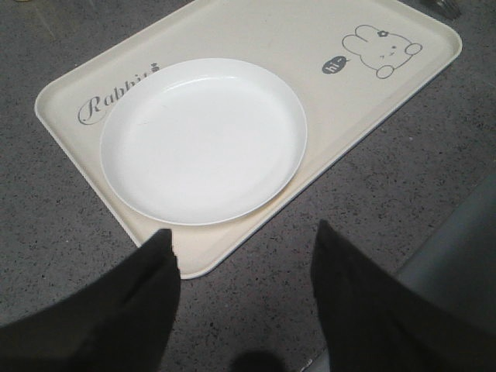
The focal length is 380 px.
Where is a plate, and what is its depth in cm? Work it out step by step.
Location: (204, 141)
Opposite edges: (101, 152), (306, 131)
Span in pixels = sqrt((306 - 101)^2 + (152 - 131)^2) = 206 px
True span ≈ 18.2 cm
Distance = focal length * true span / span in pixels = 380 * 18.2 / 206 = 33.6 cm
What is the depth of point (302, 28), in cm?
43.3
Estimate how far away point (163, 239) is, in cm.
10.5
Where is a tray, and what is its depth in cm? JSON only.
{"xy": [353, 58], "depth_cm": 40.0}
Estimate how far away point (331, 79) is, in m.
0.387
